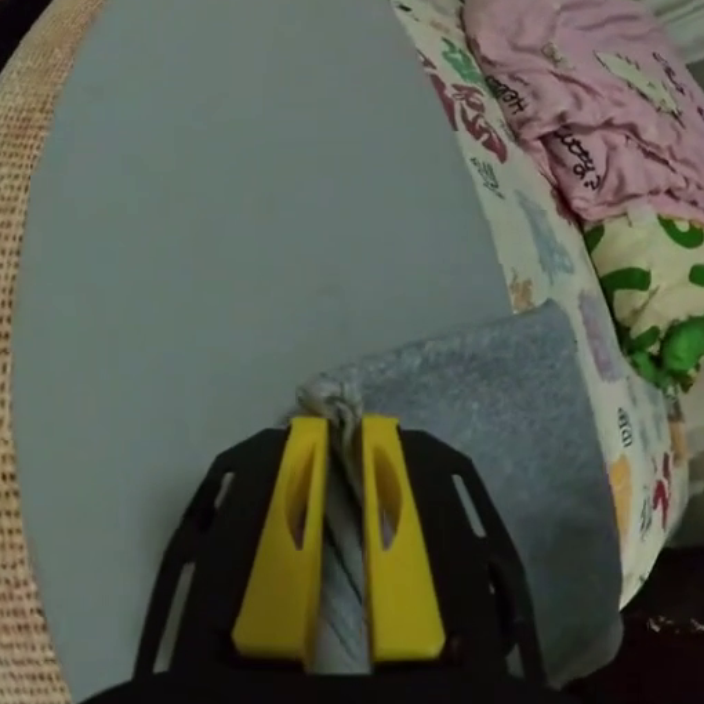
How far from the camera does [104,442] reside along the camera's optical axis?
7.65 inches

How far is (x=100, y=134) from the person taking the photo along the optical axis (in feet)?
0.813

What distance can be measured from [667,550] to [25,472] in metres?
1.651

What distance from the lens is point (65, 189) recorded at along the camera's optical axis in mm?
222

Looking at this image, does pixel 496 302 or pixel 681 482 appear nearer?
pixel 496 302

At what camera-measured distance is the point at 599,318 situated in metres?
0.763

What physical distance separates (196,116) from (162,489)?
311 millimetres

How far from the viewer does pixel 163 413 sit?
0.219 metres

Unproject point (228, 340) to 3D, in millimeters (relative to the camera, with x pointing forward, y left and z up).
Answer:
(258, 84, 9)

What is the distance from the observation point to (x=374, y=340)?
0.328m

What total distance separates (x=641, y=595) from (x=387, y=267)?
111.3cm

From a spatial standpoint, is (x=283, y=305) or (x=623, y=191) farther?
(x=623, y=191)

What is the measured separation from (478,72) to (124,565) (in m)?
1.156

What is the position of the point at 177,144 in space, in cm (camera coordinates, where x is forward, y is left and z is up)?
(28.3, 14.2, 17.7)

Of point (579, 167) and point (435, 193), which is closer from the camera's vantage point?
point (435, 193)

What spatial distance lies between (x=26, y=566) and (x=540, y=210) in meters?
0.909

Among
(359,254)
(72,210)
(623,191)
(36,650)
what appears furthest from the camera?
(623,191)

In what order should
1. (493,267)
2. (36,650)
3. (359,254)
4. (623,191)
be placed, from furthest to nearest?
(623,191)
(493,267)
(359,254)
(36,650)

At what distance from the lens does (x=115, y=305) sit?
0.729 feet

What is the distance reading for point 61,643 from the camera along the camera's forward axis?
13.8 centimetres

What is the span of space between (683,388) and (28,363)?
5.742 ft

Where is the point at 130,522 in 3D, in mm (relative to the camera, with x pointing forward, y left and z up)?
(187, 129, -95)

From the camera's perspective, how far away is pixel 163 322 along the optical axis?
0.777 feet
